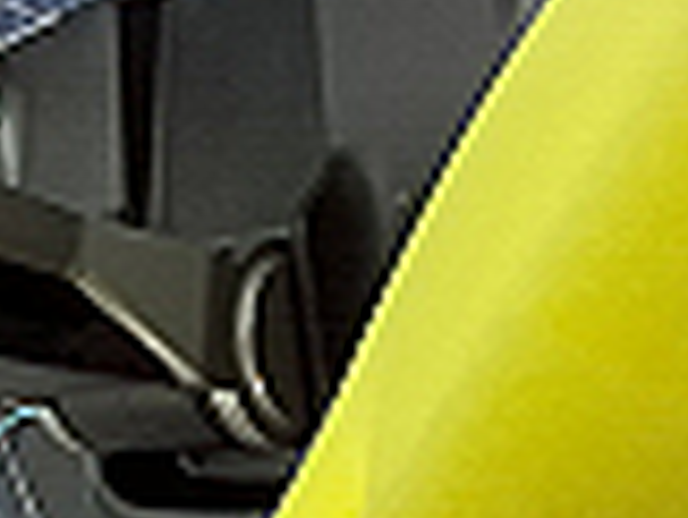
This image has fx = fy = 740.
Say which is more distant from the camera: point (x=411, y=208) or point (x=21, y=428).
=> point (x=21, y=428)
Give me the depth of point (x=377, y=275). Give it in millimeters. Number only.
=> 463
Given point (x=242, y=326) and point (x=276, y=131), return the one closer to the camera.
=> point (x=242, y=326)
If I'm looking through this camera, how far away is point (x=55, y=505)? Give it in millimeters. Number only.
=> 604
What is the distance between the camera and point (x=80, y=233)? Give it in millimeters. Number only.
=> 374
